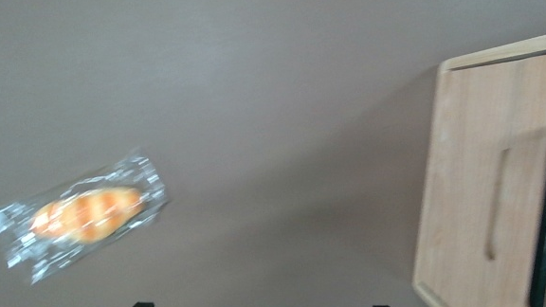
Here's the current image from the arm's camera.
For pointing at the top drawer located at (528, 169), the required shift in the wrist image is up.
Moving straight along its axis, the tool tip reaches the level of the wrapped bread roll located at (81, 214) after 26.3 centimetres.
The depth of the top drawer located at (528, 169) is 34.0 centimetres.
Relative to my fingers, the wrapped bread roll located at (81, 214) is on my left.
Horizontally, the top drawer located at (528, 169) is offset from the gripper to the right.
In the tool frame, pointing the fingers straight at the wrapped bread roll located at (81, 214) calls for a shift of 22.8 centimetres left and 3.9 centimetres down.
